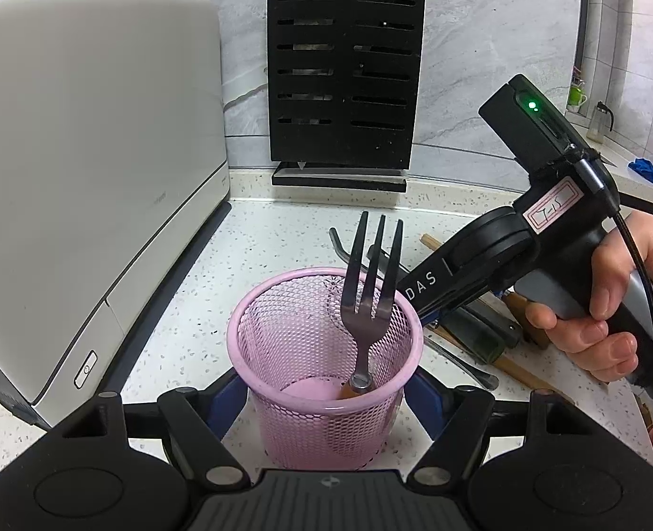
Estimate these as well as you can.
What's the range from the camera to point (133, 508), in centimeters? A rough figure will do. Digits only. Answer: 4
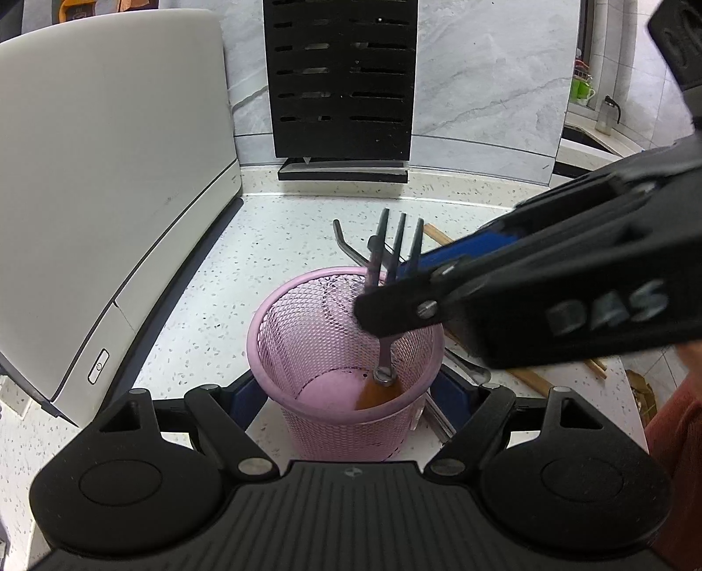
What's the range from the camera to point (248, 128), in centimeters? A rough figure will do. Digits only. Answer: 39
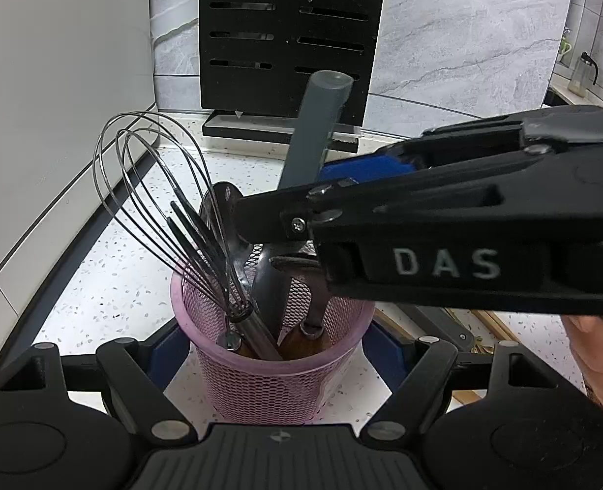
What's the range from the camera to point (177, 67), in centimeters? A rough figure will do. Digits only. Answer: 35
